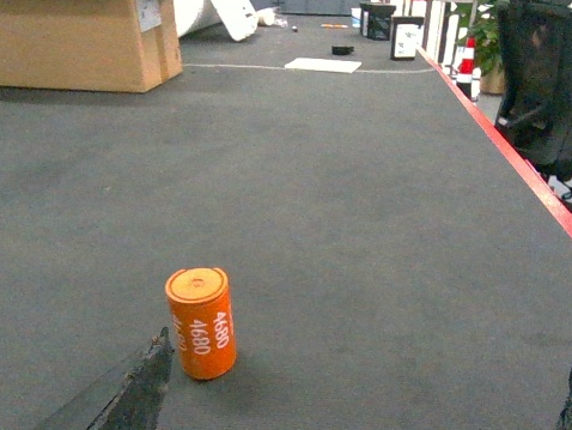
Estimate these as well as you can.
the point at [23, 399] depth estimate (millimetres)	364
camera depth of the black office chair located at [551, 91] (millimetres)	1797
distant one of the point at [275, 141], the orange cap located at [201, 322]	point at [275, 141]
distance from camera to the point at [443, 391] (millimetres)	365
